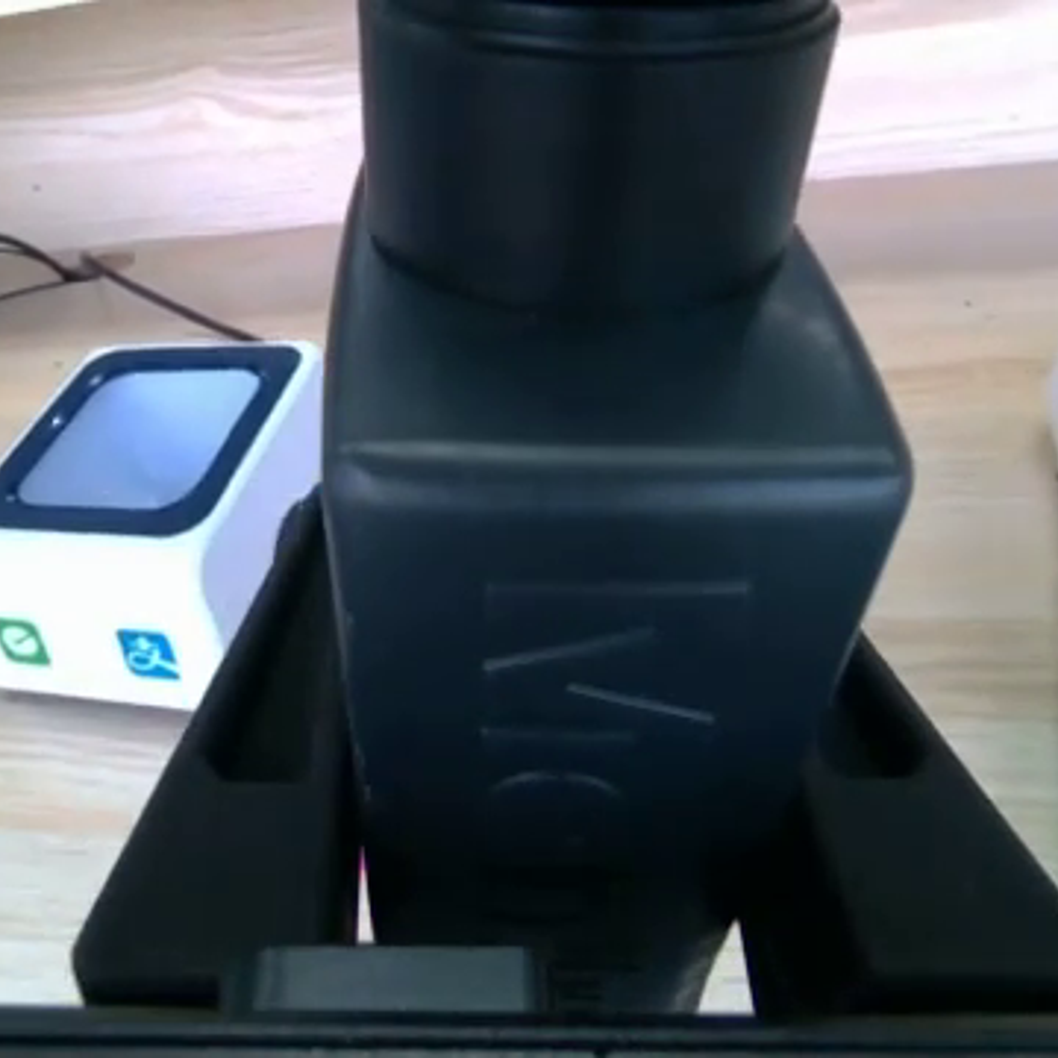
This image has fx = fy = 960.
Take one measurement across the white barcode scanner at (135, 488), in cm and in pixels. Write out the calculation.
Real size ≈ 12.6 cm
Opposite edges: (30, 691), (211, 345)
Size in pixels = √((211 - 30)² + (691 - 345)²) = 390 px
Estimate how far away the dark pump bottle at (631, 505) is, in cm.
5.7
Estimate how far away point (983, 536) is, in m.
0.295
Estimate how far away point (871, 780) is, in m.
0.080
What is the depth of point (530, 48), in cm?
5.3
